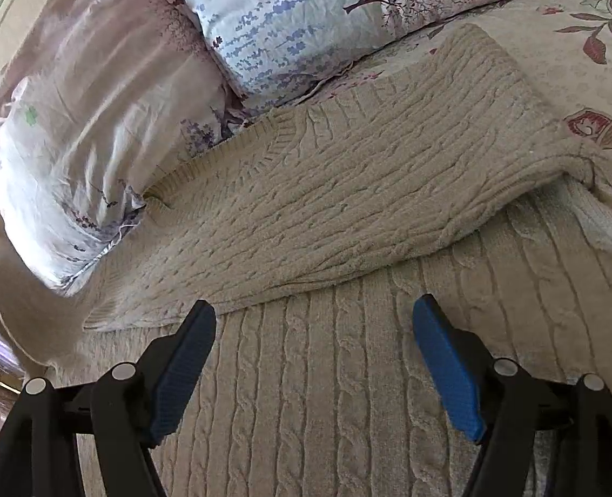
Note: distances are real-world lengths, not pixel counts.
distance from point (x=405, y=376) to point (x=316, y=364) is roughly 3.8 cm
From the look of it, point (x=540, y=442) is 6.6 cm from the camera.
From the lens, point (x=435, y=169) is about 14.2 cm away.
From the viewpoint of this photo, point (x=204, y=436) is 13.9 cm away.
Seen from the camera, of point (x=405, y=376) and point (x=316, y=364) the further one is point (x=316, y=364).
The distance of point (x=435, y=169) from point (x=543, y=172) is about 5.5 cm.
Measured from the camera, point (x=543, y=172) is 9.5 cm away.
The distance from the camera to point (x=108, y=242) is 40.6 cm.
